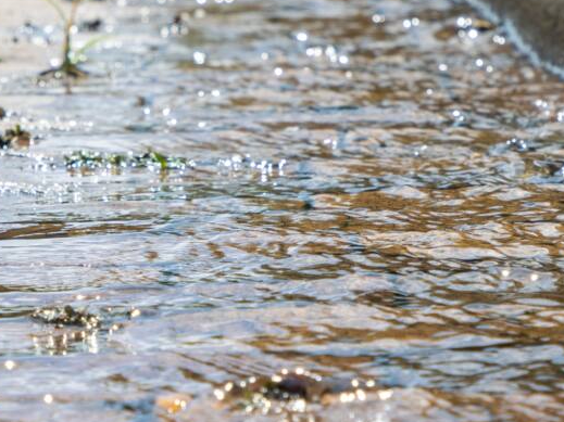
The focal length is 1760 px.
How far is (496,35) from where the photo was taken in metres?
5.81

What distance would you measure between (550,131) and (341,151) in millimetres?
560

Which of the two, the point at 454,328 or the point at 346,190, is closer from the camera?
the point at 454,328

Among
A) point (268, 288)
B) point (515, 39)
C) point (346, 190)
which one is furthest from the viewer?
point (515, 39)

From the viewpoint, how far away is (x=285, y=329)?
2658mm

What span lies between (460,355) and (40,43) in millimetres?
3372

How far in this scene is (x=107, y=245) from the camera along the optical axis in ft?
10.3

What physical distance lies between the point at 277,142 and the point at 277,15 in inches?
94.6

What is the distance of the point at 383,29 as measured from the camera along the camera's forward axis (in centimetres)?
602

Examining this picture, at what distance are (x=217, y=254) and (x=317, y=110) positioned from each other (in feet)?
4.86

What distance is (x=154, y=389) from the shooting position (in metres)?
2.39

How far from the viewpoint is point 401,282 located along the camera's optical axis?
115 inches

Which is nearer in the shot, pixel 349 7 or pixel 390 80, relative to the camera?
pixel 390 80

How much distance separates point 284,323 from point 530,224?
0.79 meters

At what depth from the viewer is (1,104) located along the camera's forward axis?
4.57 metres

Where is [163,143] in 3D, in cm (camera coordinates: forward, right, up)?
(408, -27, 16)

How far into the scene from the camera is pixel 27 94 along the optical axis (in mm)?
4730

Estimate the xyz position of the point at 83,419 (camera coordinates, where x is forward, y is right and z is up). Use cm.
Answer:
(228, -26, -27)

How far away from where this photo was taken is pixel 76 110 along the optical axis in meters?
4.52

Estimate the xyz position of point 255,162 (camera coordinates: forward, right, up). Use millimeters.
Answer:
(3878, -57, 107)

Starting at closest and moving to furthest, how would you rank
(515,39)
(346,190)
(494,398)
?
(494,398) → (346,190) → (515,39)

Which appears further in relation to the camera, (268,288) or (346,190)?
(346,190)

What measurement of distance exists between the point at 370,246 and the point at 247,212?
348 millimetres
